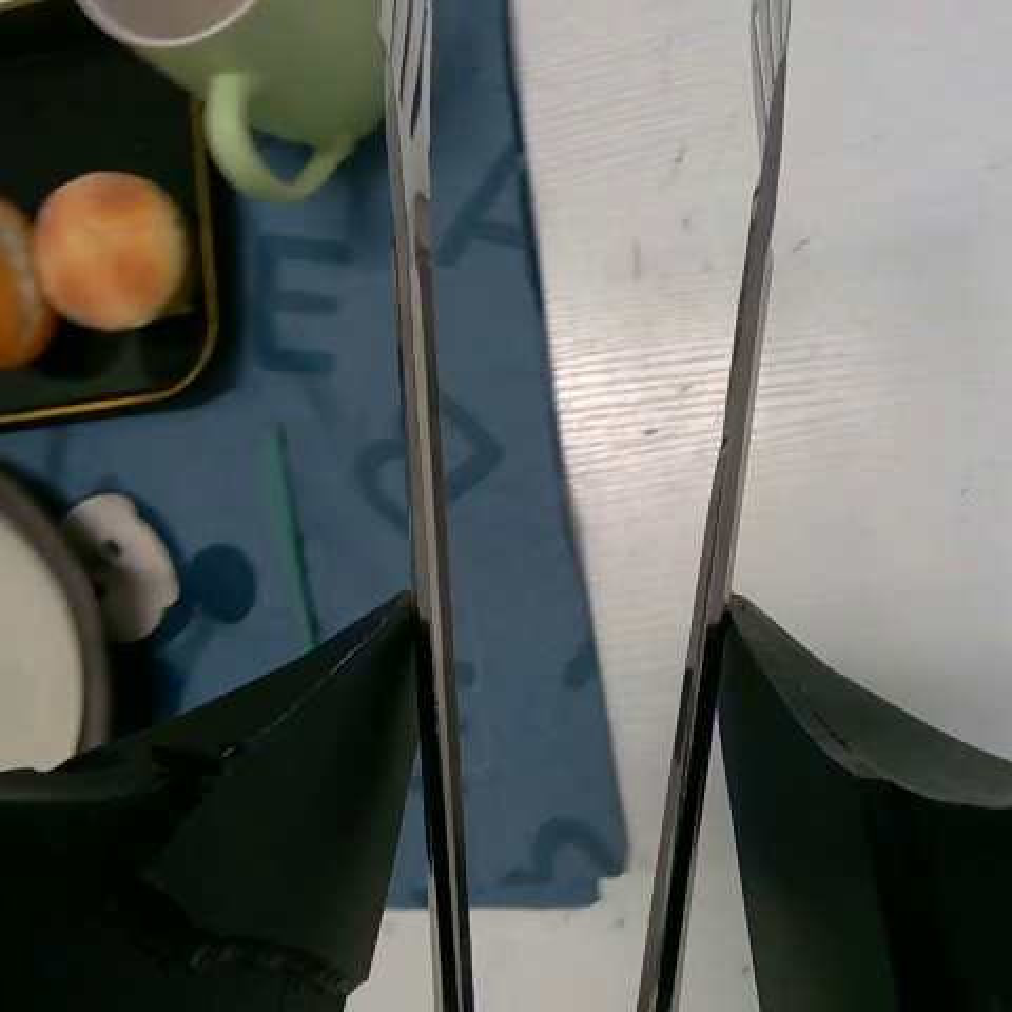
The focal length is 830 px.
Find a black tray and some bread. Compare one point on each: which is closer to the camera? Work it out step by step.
Black tray: at (43, 104), depth ≈ 37.4 cm
Bread: at (112, 247), depth ≈ 32.6 cm
Comparison: 32.6 < 37.4
Closer: bread
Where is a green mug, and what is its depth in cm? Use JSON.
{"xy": [285, 68], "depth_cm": 27.8}
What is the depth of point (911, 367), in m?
0.309
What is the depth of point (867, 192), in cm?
31.3
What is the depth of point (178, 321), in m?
0.358
